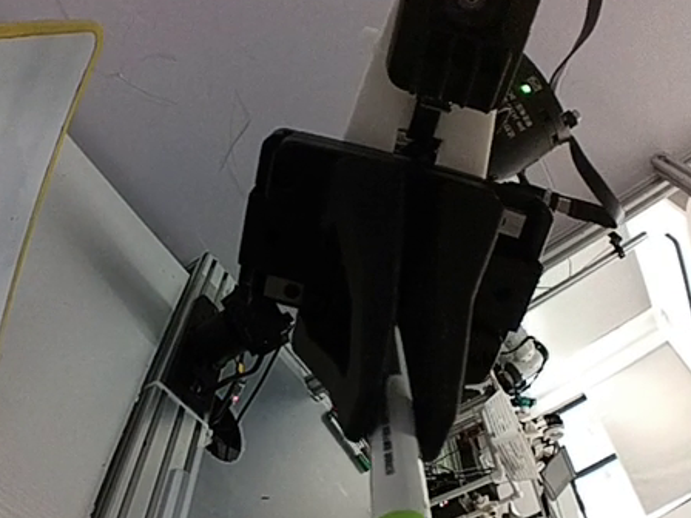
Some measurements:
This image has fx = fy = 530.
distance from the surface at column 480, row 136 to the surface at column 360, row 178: 53 mm
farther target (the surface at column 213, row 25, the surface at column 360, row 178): the surface at column 213, row 25
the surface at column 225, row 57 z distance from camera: 681 mm
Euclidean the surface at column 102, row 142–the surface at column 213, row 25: 244 mm
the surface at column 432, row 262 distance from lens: 132 mm
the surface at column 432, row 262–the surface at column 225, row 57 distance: 644 mm
